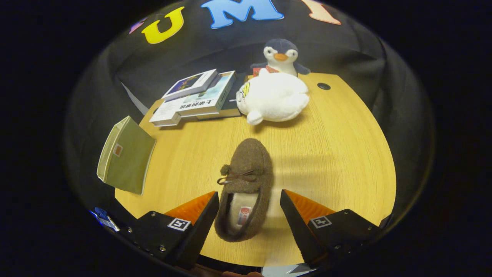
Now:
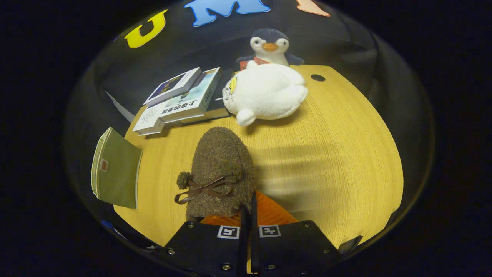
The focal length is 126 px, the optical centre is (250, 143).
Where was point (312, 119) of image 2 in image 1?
[312, 124]
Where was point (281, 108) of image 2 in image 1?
[285, 112]
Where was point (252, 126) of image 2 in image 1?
[259, 126]
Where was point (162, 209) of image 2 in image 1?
[168, 194]
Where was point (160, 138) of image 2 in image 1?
[175, 130]
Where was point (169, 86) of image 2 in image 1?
[187, 84]
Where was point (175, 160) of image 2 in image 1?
[188, 152]
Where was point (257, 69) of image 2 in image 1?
[268, 77]
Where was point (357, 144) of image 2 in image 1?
[351, 149]
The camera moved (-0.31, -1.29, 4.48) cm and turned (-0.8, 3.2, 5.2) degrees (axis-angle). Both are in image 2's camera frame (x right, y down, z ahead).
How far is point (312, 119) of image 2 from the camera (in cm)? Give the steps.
Match in image 1: (312, 124)
Lens distortion: too large to triangulate
Depth ≈ 27.6 cm
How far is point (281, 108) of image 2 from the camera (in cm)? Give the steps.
Match in image 1: (285, 112)
Lens distortion: too large to triangulate
Depth ≈ 22.9 cm
